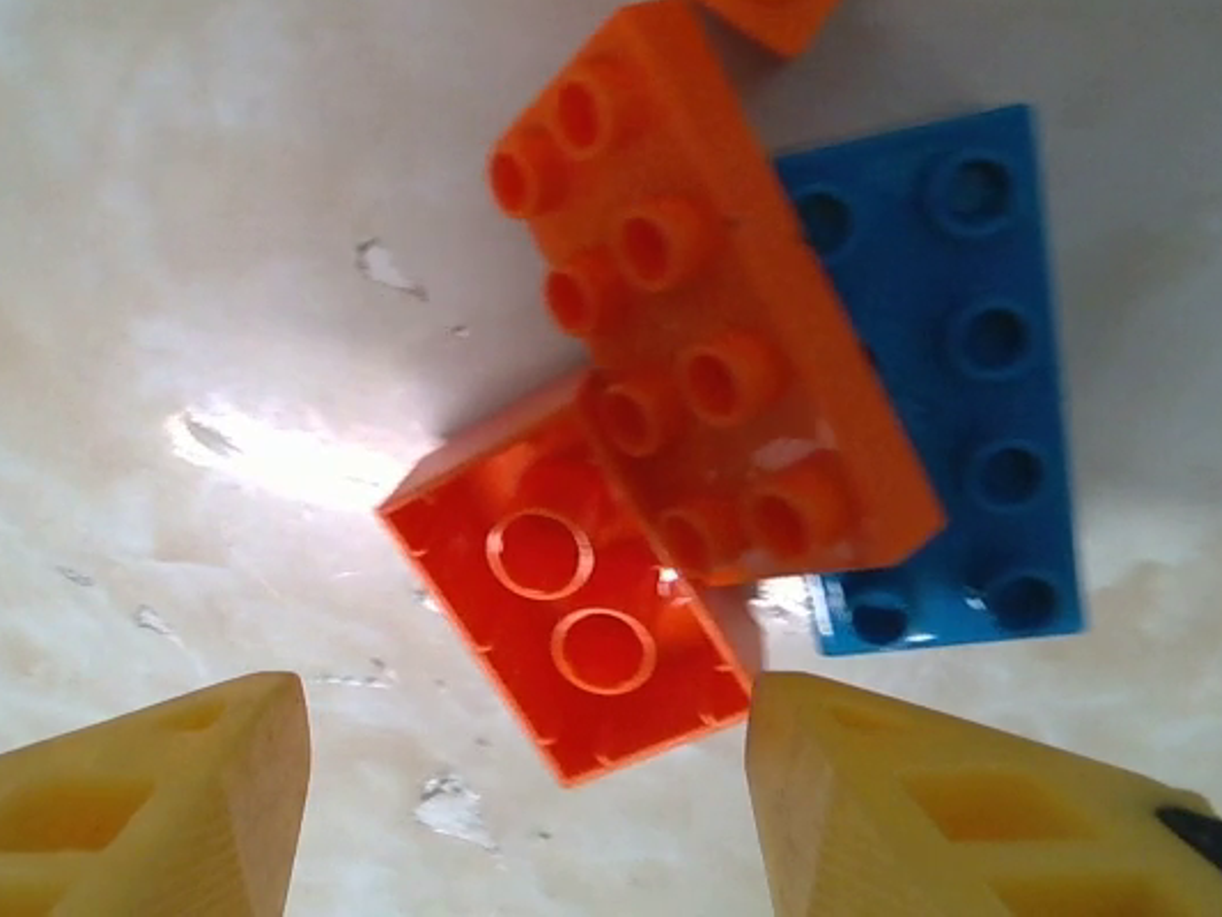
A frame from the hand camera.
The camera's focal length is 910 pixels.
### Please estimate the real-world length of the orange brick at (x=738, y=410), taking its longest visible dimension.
It comes to about 6.0 cm.

